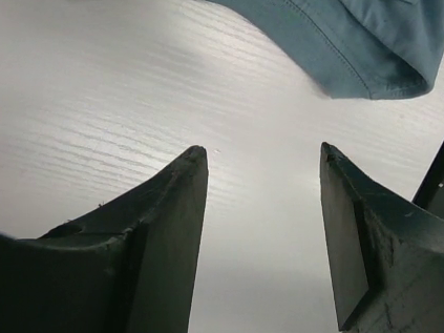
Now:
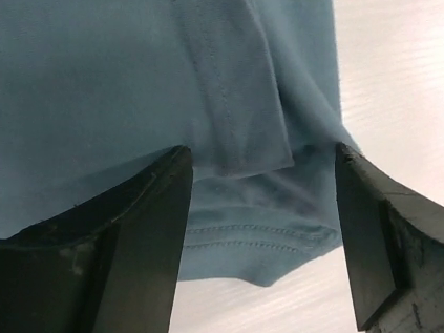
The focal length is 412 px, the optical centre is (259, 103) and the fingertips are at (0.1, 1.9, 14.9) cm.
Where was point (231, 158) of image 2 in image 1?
out of view
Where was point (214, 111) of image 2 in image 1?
out of view
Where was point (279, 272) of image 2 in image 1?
[343, 91]
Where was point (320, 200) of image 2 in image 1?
[407, 41]
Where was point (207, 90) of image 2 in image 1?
out of view
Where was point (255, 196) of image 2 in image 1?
[376, 14]
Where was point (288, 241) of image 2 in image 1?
[360, 71]
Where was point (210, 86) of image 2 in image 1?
out of view
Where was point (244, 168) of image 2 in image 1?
out of view
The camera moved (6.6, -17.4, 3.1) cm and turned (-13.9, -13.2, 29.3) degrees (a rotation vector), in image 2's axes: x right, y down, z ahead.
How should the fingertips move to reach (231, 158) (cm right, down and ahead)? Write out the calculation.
In image 1: out of view, so can't triangulate
Depth by eye ≈ 15.0 cm
Right of the camera = (x − centre x) × depth ÷ focal length = (231 − 259) × 15.0 ÷ 412 = -1.0 cm
Down from the camera = (y − centre y) × depth ÷ focal length = (158 − 103) × 15.0 ÷ 412 = 2.0 cm
Offset = (right, down, depth) − fingertips = (-1.0, 2.0, 15.0) − (0.1, 1.9, 14.9) = (-1.1, 0.1, 0.1) cm
Would the fingertips close on that exact spot? yes
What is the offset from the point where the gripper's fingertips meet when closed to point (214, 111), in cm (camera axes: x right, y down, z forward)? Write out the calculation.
In image 1: out of view, so can't triangulate
Depth by eye ≈ 14.3 cm
Right of the camera = (x − centre x) × depth ÷ focal length = (214 − 259) × 14.3 ÷ 412 = -1.6 cm
Down from the camera = (y − centre y) × depth ÷ focal length = (111 − 103) × 14.3 ÷ 412 = 0.3 cm
Offset = (right, down, depth) − fingertips = (-1.6, 0.3, 14.3) − (0.1, 1.9, 14.9) = (-1.7, -1.6, -0.6) cm
Would the fingertips close on that exact spot? maybe
